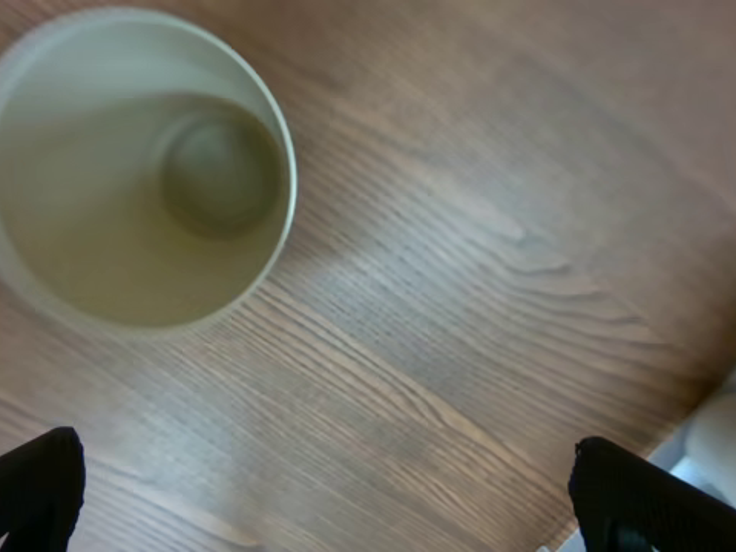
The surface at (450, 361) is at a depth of 0.335 m.
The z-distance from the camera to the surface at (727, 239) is 0.340 m.
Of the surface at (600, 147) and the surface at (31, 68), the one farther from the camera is the surface at (600, 147).
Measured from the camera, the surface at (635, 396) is 0.356 m away.
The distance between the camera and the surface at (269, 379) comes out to 0.324 m.
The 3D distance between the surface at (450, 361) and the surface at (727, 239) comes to 0.198 m.
